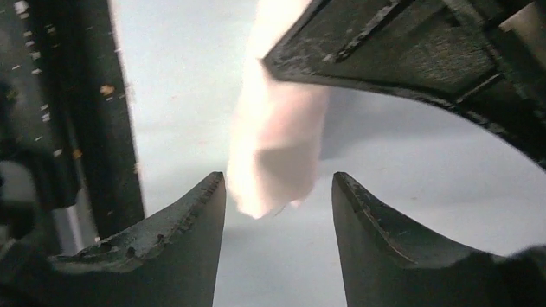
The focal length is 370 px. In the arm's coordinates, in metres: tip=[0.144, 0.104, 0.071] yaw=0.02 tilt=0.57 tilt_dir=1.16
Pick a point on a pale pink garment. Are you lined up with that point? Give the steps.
Pale pink garment: pixel (280, 107)
Spot straight below the gripper: (265, 153)
Offset right in the picture ~ 0.008 m
Offset up in the picture ~ 0.020 m
Picture right, in the arm's axes = (cos(yaw), sin(yaw)) = (cos(0.02), sin(0.02)) = (1.000, 0.020)
Picture up, in the arm's axes = (-sin(yaw), cos(yaw)) = (-0.020, 1.000)
Move = offset right * picture right + offset up * picture up = 0.008 * (1.000, 0.020) + 0.020 * (-0.020, 1.000) = (0.008, 0.020) m
Goal = tip + move = (0.144, 0.104) + (0.008, 0.020) = (0.152, 0.124) m
Length of the move = sqrt(0.008**2 + 0.020**2) = 0.022 m
Lined up (within 0.02 m)? 0.022 >= 0.02, so no
